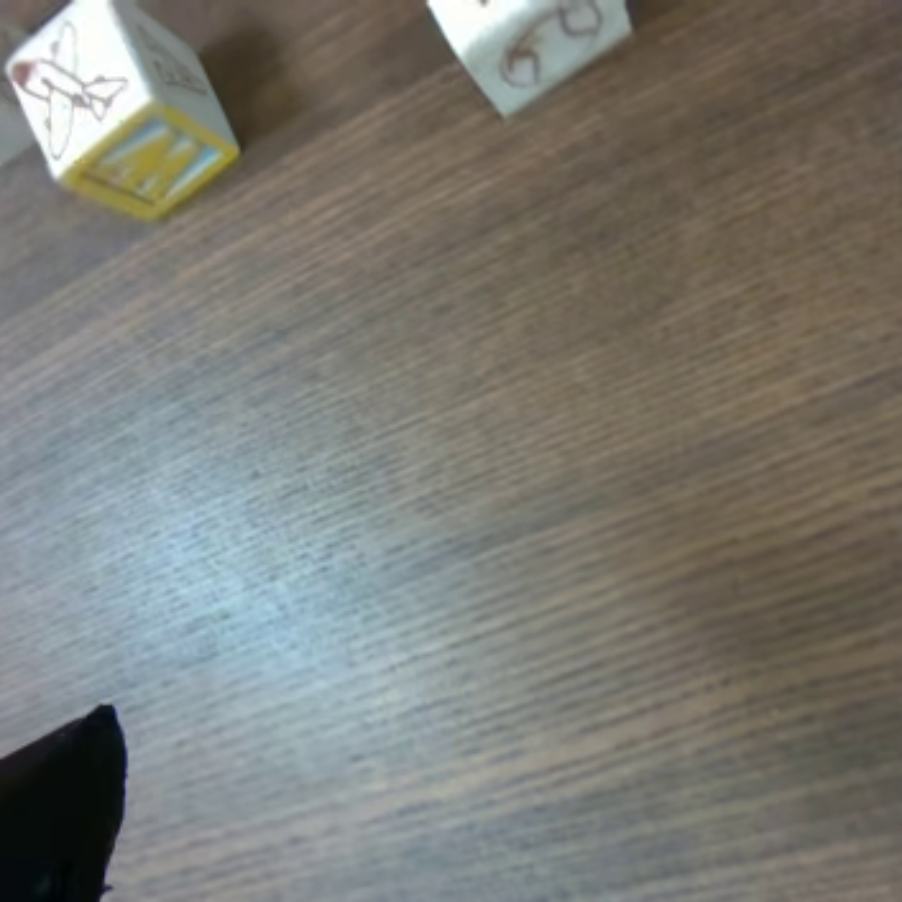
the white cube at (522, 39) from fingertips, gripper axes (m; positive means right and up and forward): (-0.001, 0.078, 0.100)
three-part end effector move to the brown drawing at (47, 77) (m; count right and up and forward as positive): (-0.102, 0.072, 0.119)
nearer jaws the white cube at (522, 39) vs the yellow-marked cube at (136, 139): white cube
